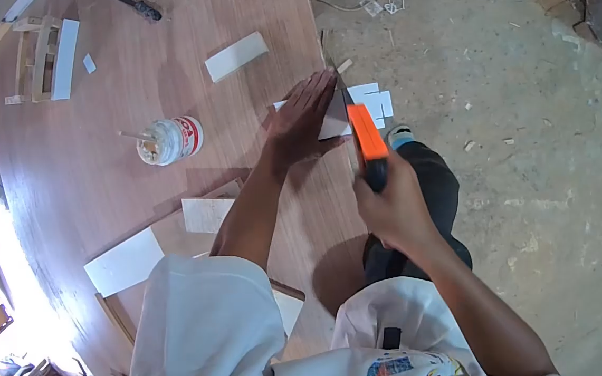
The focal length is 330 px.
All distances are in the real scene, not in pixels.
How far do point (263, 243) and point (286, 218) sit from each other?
0.866 feet

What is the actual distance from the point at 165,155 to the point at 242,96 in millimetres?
183

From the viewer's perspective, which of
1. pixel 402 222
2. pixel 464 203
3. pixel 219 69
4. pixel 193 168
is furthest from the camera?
pixel 464 203

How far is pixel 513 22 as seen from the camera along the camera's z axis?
105.2 centimetres

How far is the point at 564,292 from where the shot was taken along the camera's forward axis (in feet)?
4.412

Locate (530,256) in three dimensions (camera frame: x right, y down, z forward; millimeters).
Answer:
(1131, 354, 1300)

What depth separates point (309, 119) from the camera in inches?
21.28

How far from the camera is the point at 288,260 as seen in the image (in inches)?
25.76

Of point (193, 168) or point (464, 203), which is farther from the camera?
point (464, 203)

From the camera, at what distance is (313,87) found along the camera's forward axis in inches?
21.07

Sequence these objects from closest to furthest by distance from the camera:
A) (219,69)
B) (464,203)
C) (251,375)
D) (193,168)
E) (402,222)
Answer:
1. (251,375)
2. (402,222)
3. (219,69)
4. (193,168)
5. (464,203)

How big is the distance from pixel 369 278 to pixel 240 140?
34.5 centimetres

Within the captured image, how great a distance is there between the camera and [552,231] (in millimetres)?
1265

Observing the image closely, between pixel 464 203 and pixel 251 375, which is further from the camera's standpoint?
pixel 464 203

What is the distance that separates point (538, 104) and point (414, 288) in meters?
1.221

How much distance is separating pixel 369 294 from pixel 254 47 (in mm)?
463

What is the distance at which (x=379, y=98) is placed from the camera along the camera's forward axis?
1.729 feet

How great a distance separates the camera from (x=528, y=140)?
1.168 meters

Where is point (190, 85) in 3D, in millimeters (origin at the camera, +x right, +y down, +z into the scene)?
(-229, -201, 606)

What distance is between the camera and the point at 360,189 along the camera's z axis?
33.8 cm

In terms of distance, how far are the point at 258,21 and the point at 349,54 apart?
773 millimetres

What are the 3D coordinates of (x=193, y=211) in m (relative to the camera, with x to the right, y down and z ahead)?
(-0.210, 0.045, 0.605)
